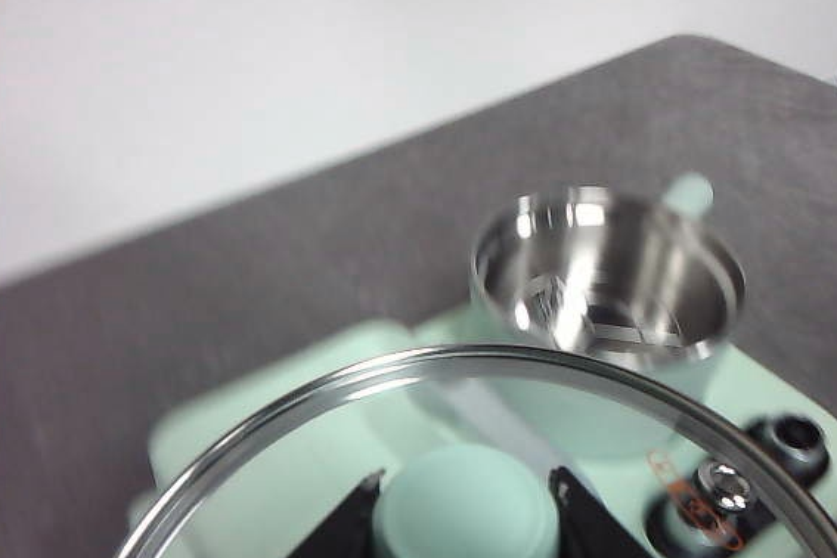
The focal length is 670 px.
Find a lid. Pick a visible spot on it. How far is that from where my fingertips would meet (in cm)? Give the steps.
Where the fingertips would meet: at (471, 495), depth ≈ 12.3 cm
Lid: at (403, 474), depth ≈ 10.5 cm
Ahead = object depth - fingertip depth = 10.5 - 12.3 = -1.8 cm
Right of the fingertips ≈ -1.1 cm
Down from the fingertips ≈ -0.8 cm
Distance = √(ahead² + right² + down²) = √((-1.8)² + (-1.1)² + (-0.8)²) = 2.3 cm
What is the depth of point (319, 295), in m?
0.571
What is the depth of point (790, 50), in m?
1.212
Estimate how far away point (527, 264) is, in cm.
43.6
